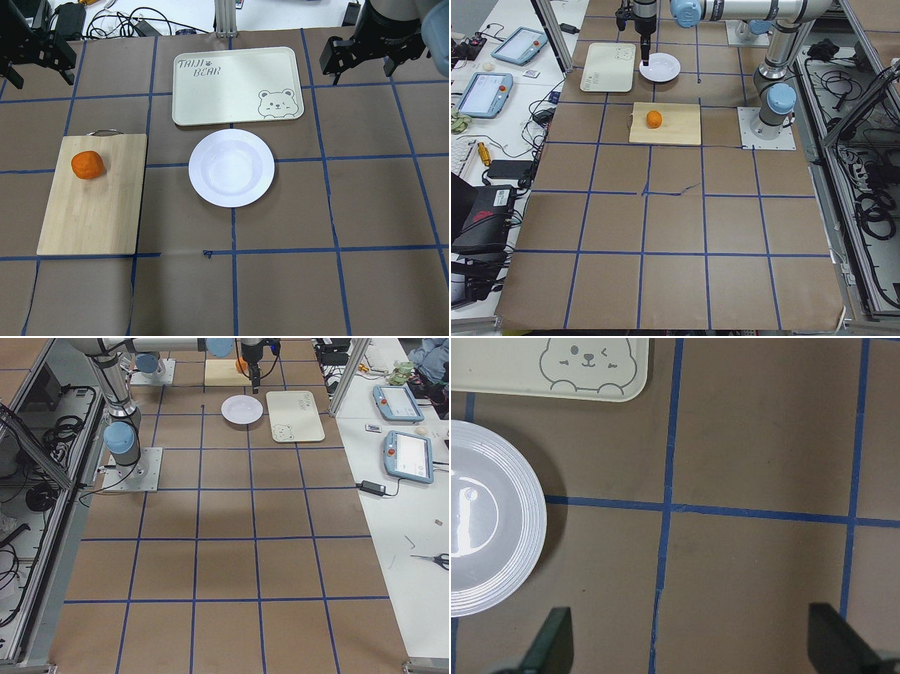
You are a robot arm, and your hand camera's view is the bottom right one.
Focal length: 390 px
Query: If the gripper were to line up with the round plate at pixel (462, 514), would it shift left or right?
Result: Left
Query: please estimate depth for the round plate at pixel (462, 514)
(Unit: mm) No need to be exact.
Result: About 461 mm
